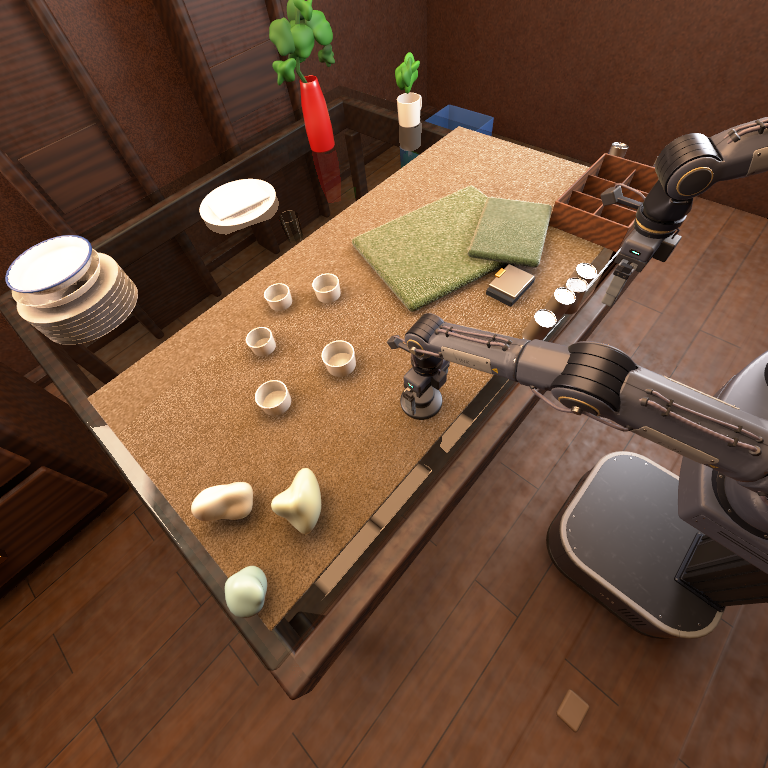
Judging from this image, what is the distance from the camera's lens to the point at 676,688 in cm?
125.2

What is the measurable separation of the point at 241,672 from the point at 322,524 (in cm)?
92.2

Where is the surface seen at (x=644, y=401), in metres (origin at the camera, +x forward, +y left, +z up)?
(0.523, -0.345, -0.023)

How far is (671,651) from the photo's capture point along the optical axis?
130.2 cm

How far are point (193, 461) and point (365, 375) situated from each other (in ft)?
1.625

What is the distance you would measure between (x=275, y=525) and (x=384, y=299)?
28.54 inches

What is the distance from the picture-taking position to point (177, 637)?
1458 millimetres

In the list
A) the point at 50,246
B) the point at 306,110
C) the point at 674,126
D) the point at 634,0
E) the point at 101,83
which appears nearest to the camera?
the point at 50,246

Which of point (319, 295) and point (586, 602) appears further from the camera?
point (586, 602)

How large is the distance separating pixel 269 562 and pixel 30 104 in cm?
183.7

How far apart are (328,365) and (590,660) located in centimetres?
130.1

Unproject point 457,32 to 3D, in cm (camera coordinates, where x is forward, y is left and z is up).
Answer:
(278.2, -51.8, 247.6)

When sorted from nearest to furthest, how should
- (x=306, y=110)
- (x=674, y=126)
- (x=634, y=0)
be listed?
(x=306, y=110), (x=634, y=0), (x=674, y=126)

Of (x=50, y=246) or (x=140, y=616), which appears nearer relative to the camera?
(x=50, y=246)

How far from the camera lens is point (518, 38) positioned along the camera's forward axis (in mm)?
2557

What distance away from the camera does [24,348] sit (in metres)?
2.070

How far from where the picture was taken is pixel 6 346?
2.006 meters

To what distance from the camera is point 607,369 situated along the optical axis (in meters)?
0.536

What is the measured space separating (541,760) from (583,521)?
717 millimetres

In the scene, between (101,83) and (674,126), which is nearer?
(101,83)

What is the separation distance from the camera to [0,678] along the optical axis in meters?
1.442

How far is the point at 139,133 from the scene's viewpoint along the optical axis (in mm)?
1947

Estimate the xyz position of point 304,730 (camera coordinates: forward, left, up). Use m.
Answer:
(1.283, 0.258, -1.126)
